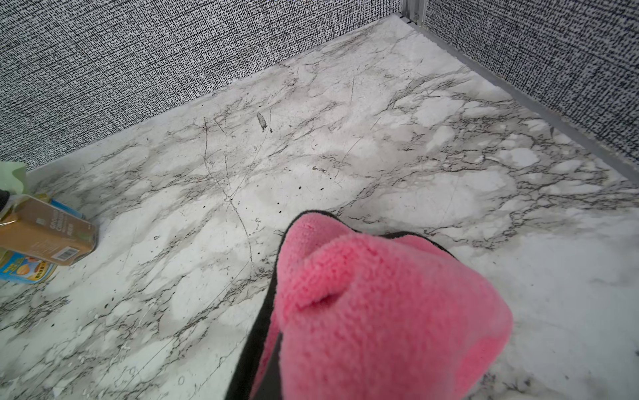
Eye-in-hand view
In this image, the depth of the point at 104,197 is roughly 0.353 m.
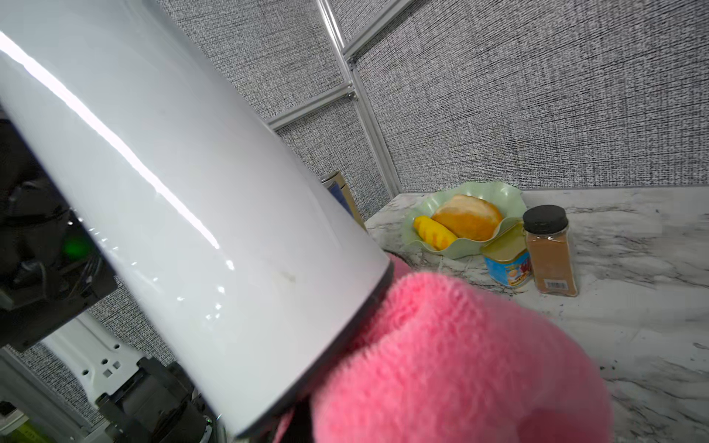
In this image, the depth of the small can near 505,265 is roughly 0.359 m.
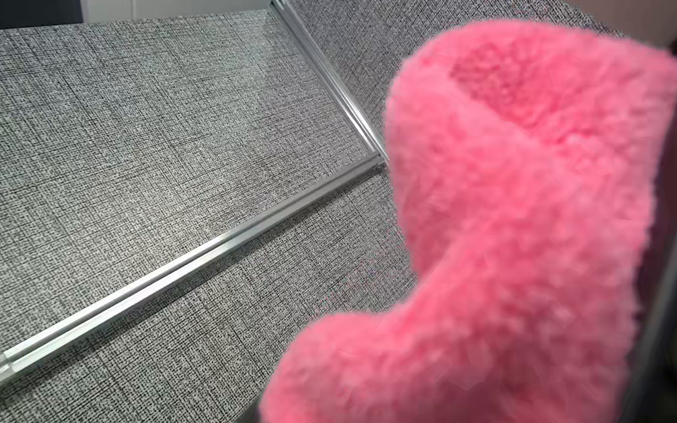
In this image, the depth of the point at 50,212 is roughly 0.587 m.
